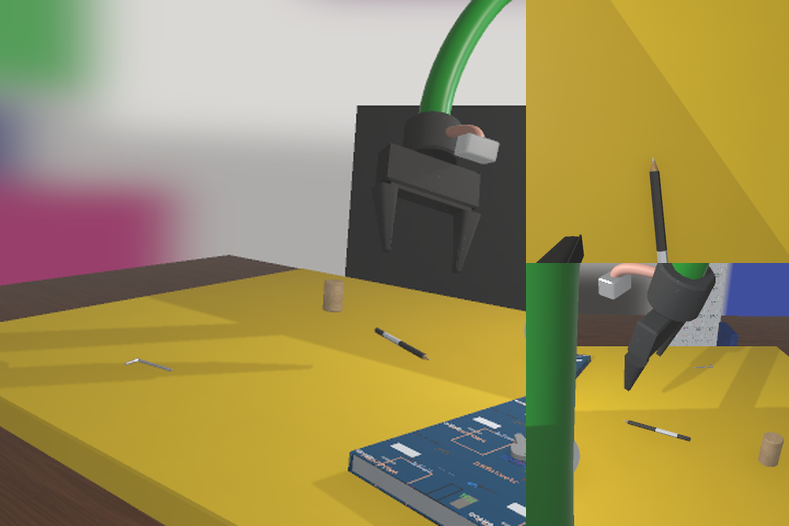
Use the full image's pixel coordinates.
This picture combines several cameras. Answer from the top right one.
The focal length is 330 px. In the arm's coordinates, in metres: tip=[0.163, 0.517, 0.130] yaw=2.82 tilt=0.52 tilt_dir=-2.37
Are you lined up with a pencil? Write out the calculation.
Pencil: at (658, 213)
Where the gripper would land: (650, 216)
Error right in the image ~ 0.003 m
Error up in the image ~ 0.002 m
Image right, in the arm's axes = (cos(yaw), sin(yaw)) = (cos(2.82), sin(2.82)) = (-0.949, 0.316)
Image up, in the arm's axes = (-sin(yaw), cos(yaw)) = (-0.316, -0.949)
Move = error right * image right + error up * image up = 0.003 * (-0.949, 0.316) + 0.002 * (-0.316, -0.949) = (-0.003, -0.001) m
Target = tip + move = (0.163, 0.517) + (-0.003, -0.001) = (0.160, 0.516) m
Distance to move = sqrt((-0.003)**2 + (-0.001)**2) = 0.003 m
Lined up (within 0.02 m)? 0.003 < 0.02, so yes
